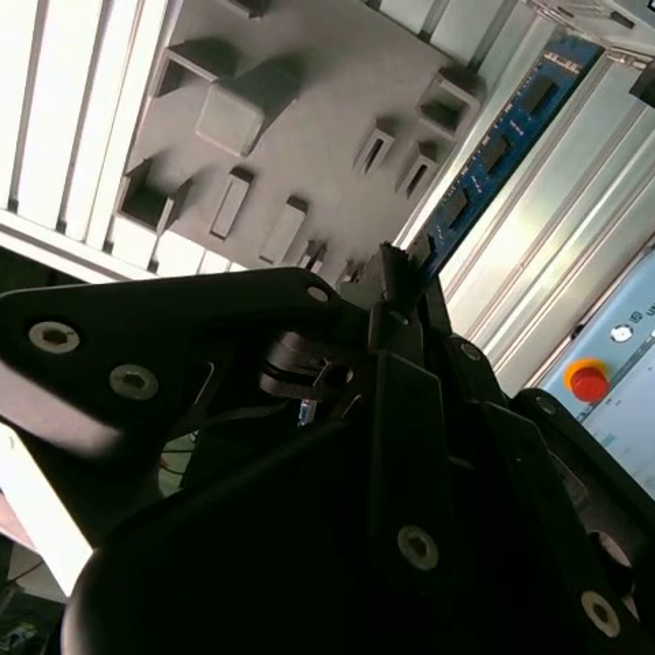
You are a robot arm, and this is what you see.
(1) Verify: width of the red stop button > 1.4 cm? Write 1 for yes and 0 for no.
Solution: 1
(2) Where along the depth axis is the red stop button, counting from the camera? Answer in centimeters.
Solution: 44.9 cm
